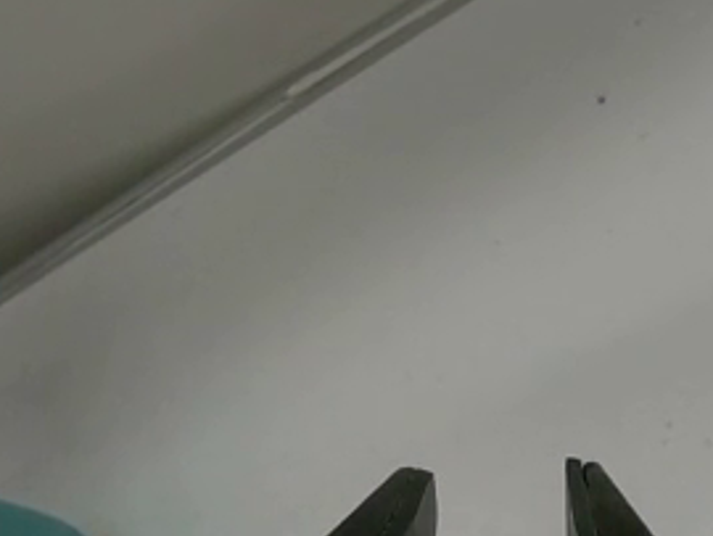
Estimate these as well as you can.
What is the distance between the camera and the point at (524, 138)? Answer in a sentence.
Measured from the camera, the point at (524, 138) is 52.5 centimeters away.
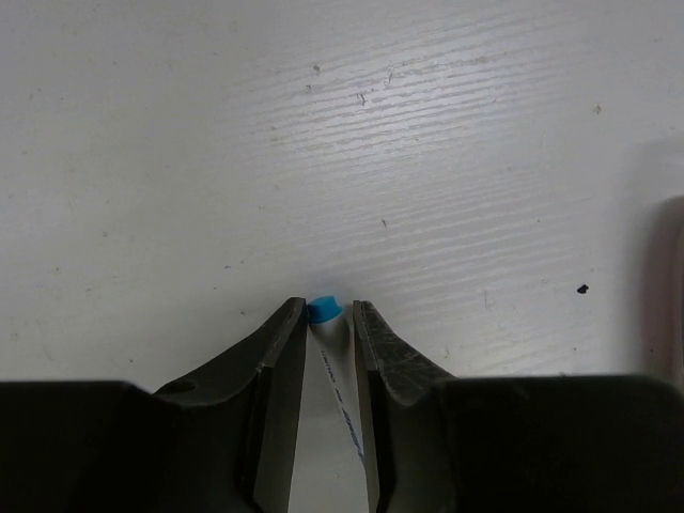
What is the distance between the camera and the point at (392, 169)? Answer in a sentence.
Measured from the camera, the point at (392, 169) is 14.8 centimeters away.
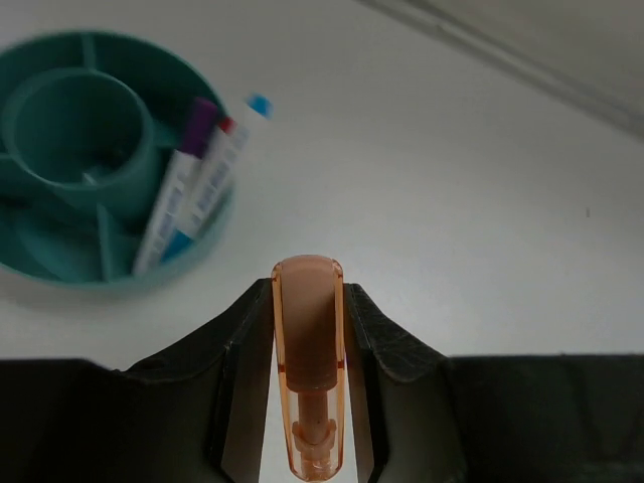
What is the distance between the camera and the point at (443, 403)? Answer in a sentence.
Measured from the camera, the point at (443, 403) is 3.3 centimeters away.
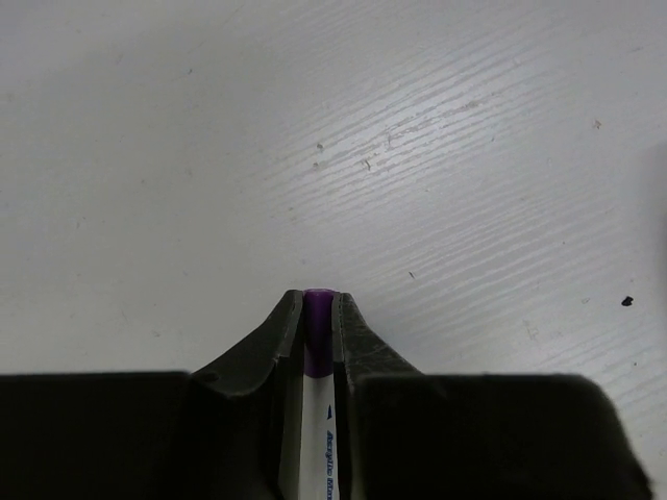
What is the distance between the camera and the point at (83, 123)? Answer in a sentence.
Measured from the camera, the point at (83, 123) is 15.7 centimeters away.
